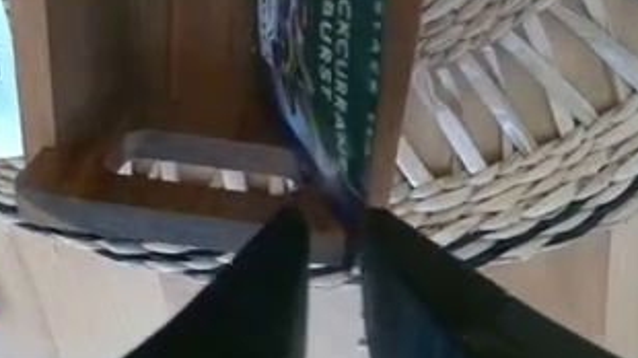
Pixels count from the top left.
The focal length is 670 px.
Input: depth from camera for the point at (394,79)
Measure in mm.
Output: 101 mm
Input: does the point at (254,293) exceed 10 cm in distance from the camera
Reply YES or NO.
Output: NO
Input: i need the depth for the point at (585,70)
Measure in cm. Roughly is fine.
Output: 18 cm
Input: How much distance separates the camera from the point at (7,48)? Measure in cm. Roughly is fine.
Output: 18 cm
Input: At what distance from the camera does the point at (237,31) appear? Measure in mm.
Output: 164 mm
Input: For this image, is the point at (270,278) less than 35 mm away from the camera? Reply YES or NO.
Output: NO
